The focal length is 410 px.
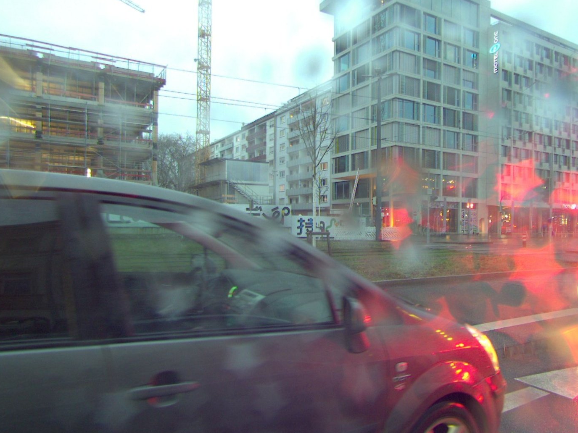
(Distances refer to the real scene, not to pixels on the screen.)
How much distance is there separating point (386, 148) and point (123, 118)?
33.4 metres

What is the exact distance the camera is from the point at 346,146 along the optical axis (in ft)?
211

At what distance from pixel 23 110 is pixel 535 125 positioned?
73.4 m

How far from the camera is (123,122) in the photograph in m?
47.7

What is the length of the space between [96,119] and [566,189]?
75.5 meters

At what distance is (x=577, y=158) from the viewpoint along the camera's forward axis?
76.6m

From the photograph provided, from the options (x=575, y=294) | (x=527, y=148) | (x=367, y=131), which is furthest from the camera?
(x=527, y=148)

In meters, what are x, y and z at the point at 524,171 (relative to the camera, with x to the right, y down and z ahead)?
(38.55, -7.17, 68.33)

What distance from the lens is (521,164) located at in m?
67.2

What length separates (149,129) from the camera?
139 feet

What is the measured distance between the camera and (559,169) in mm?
72620

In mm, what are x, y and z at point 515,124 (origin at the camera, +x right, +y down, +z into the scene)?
(35728, -13906, 65863)

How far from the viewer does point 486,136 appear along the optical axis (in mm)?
64522

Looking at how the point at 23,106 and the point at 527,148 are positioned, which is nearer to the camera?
the point at 23,106

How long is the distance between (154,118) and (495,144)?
49827 millimetres

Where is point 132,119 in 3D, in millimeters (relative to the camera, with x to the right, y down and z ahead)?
(-17683, -10501, 46275)

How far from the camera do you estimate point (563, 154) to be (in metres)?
73.5

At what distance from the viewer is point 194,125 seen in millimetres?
66287

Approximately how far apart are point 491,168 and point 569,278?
212ft

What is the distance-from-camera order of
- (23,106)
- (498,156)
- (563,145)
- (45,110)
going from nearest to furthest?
(45,110), (23,106), (498,156), (563,145)

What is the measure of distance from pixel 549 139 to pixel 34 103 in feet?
248

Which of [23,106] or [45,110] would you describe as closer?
[45,110]

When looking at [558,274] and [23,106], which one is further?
[23,106]
